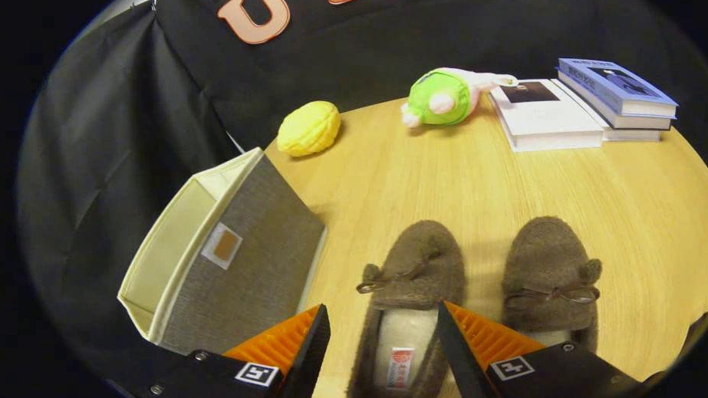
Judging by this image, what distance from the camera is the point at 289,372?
0.228 ft

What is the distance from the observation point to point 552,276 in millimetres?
129

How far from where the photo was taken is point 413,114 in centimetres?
42.4

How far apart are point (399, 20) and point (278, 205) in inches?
25.28

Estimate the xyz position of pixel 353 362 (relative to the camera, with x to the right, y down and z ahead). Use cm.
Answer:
(-0.6, 18.8, 20.3)

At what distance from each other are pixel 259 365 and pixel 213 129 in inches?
45.42

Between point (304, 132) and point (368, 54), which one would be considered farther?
point (368, 54)

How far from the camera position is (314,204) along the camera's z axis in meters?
0.444

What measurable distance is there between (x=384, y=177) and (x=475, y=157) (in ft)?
0.499

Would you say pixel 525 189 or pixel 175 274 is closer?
pixel 175 274

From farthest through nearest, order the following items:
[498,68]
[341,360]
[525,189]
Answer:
[498,68]
[525,189]
[341,360]

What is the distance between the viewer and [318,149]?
0.568m

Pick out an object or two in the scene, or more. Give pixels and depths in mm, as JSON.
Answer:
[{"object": "yellow plush", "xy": [309, 127], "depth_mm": 534}, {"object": "round wooden table", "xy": [419, 171], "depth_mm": 382}, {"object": "grey fabric storage box", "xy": [243, 255], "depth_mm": 236}, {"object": "white book", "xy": [544, 113], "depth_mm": 297}]

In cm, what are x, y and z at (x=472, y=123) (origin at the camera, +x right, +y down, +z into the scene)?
(21.6, -16.2, 40.8)

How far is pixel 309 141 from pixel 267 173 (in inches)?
11.01

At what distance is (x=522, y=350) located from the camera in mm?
65

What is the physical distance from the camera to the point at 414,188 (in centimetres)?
36.0

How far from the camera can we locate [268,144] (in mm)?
1082
